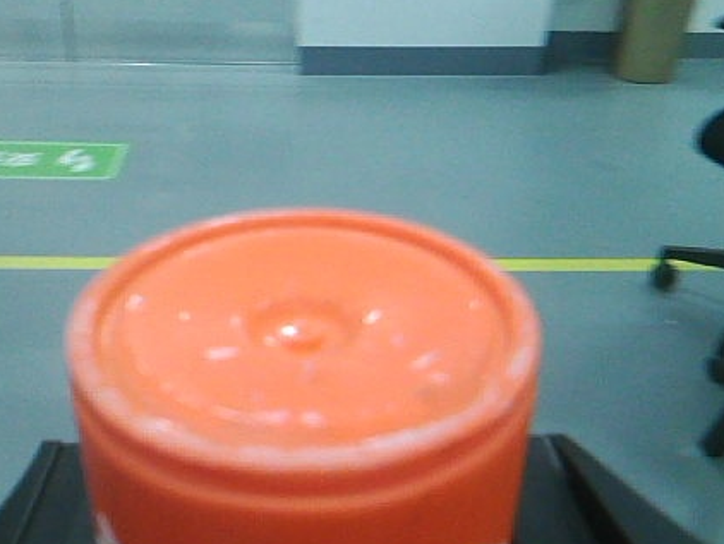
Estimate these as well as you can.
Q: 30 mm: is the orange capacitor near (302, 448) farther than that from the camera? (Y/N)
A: Y
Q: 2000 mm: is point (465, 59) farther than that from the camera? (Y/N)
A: Y
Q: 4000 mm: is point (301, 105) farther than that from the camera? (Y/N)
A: N
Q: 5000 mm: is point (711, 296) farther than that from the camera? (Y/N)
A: N
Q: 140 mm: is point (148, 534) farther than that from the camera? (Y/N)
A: N
